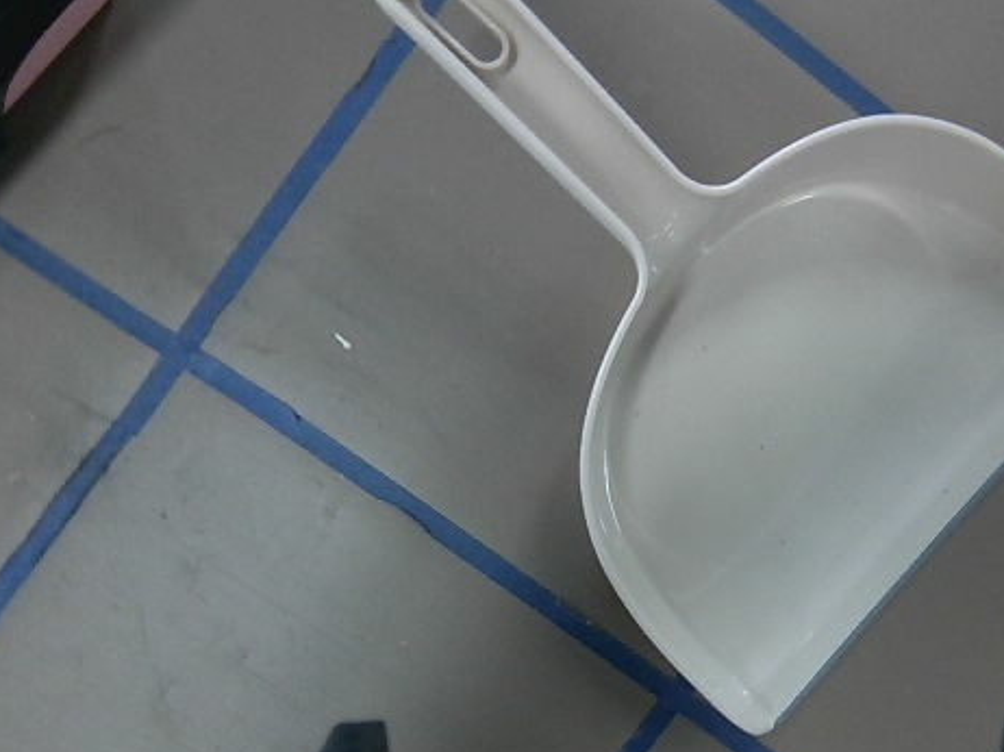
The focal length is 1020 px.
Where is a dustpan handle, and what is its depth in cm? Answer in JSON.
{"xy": [635, 179], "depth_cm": 36.6}
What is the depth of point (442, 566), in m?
0.408
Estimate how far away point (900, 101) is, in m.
0.408
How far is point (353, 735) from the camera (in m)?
0.139
